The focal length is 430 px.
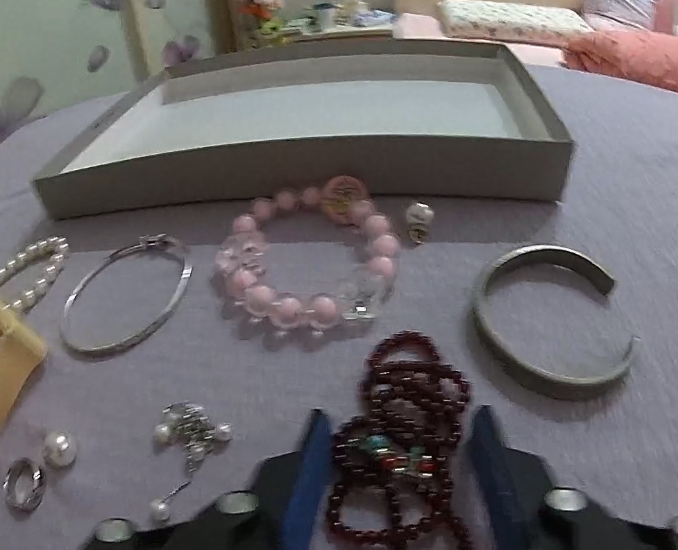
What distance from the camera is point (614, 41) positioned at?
0.879 meters

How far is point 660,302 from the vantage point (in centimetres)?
14.2

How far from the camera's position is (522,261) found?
0.536 feet

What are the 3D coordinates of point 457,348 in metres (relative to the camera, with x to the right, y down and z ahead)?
(0.040, 0.025, 0.141)

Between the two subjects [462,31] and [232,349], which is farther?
[462,31]

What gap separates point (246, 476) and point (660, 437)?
5.26 inches

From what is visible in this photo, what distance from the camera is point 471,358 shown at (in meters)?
0.137

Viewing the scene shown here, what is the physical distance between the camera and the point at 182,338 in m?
0.161

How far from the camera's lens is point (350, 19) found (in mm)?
1761

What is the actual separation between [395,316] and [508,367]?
0.045 meters

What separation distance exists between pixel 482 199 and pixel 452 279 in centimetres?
6.0

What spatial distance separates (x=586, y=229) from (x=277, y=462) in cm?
17.1

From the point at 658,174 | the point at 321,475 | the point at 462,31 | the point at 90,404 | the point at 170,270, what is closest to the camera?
the point at 321,475

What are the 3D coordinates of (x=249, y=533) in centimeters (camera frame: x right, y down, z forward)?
(-1.9, 4.7, 6.9)

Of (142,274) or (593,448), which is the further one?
(142,274)

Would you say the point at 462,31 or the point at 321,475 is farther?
the point at 462,31

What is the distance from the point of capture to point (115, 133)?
1.030 feet

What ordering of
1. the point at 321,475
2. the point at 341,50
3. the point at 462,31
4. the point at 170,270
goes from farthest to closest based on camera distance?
the point at 462,31
the point at 341,50
the point at 170,270
the point at 321,475

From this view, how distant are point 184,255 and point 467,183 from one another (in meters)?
0.138

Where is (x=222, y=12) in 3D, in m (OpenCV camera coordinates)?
(-0.655, -1.373, 1.887)

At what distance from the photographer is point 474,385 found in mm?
129

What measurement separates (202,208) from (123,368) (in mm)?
101

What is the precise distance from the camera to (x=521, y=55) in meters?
1.307
